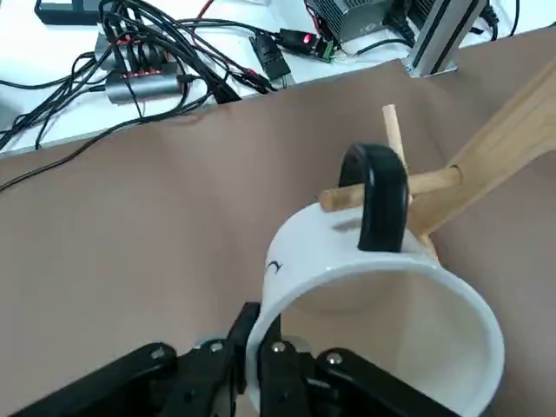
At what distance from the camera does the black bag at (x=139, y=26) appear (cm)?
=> Not visible
